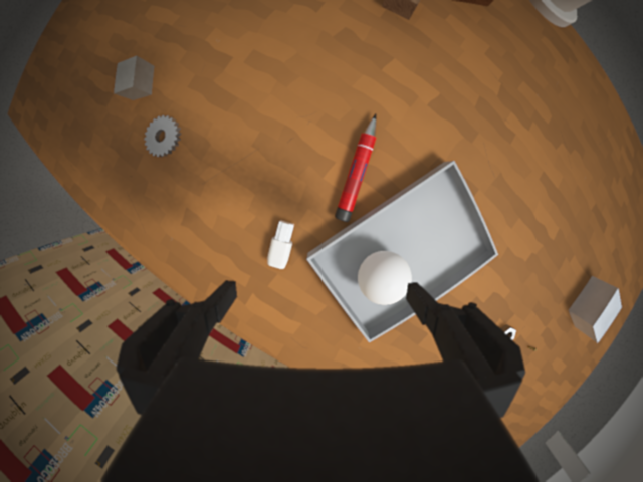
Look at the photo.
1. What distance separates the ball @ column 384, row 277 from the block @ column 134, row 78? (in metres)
about 0.269 m
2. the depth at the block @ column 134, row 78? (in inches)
about 6.6 in
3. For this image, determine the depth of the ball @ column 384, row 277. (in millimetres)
about 188 mm
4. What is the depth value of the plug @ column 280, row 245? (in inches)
about 8.5 in
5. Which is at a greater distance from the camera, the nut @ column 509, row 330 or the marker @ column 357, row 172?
the nut
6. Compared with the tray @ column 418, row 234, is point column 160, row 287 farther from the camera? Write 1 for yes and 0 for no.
1
